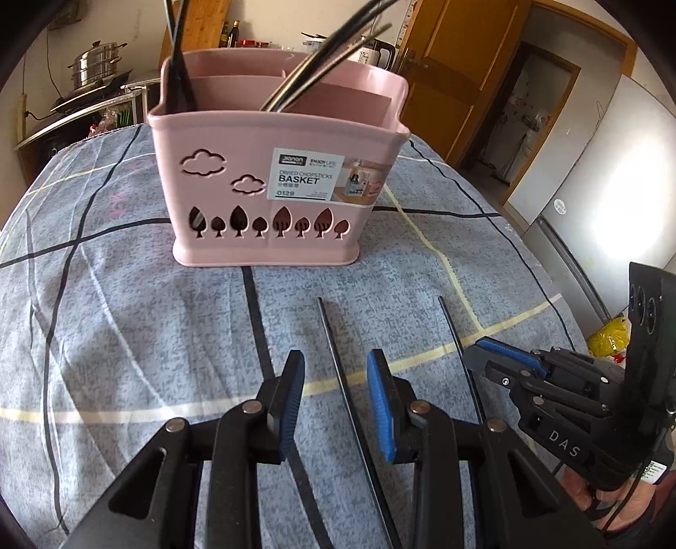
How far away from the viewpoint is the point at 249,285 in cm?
16.6

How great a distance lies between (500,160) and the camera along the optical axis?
279.9 cm

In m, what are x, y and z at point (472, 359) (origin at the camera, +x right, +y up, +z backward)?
(0.094, -0.047, -0.155)

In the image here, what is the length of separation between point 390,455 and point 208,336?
0.384 ft

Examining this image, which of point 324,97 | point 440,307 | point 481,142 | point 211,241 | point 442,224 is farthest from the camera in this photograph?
point 481,142

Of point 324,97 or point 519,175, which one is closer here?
point 324,97

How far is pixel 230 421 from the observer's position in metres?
0.068

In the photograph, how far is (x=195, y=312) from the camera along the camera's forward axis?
0.468 ft

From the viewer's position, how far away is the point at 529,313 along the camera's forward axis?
222mm

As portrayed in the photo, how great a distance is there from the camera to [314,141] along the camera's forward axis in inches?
4.54

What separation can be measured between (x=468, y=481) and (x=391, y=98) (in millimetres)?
255

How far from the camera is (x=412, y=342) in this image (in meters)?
0.170

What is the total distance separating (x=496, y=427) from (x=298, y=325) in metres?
0.120

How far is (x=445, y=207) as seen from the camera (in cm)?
29.9

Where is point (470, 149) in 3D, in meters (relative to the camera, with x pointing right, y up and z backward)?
(1.624, 1.685, -2.456)

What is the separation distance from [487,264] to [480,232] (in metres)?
0.064

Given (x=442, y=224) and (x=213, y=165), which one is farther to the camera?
(x=442, y=224)
